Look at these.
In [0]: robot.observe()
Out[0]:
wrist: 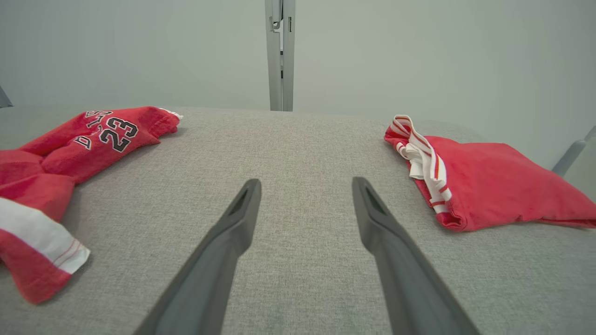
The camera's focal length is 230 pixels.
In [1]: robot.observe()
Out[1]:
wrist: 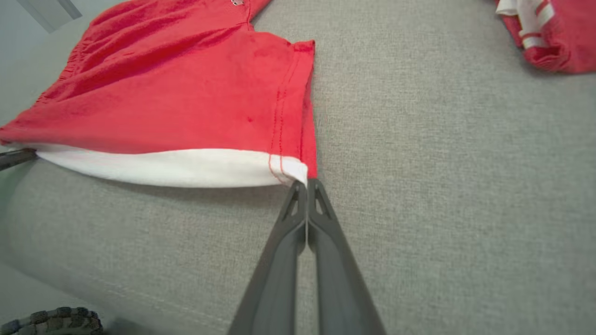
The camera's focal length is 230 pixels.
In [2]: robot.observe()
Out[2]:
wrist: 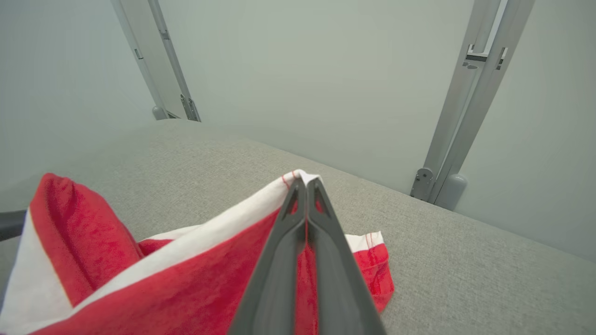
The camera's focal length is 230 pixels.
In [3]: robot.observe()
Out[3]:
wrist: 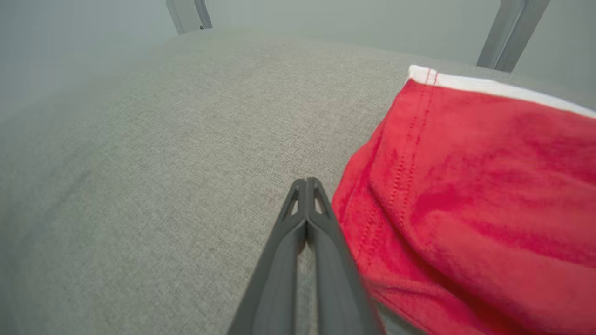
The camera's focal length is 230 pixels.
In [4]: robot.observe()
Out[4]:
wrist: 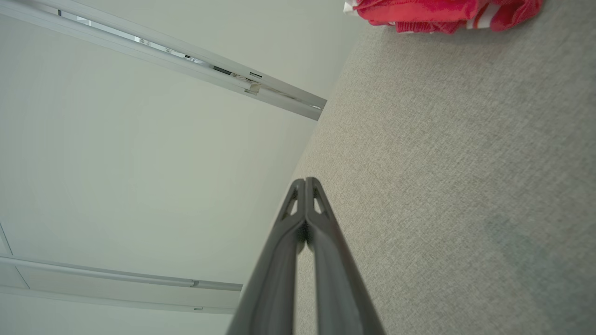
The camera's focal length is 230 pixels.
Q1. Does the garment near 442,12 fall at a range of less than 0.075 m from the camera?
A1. Nope

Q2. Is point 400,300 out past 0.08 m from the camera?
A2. Yep

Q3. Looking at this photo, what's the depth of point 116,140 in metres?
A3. Roughly 0.708 m

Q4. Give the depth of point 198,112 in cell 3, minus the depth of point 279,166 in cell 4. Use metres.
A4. -0.592 m

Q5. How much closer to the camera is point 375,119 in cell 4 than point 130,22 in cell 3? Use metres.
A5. 0.504 m

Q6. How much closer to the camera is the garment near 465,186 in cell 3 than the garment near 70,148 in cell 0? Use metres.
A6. 0.123 m

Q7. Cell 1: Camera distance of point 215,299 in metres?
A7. Roughly 0.138 m

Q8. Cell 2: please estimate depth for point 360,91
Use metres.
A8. Roughly 0.535 m

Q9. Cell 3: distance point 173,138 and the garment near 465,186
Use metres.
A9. Roughly 0.228 m

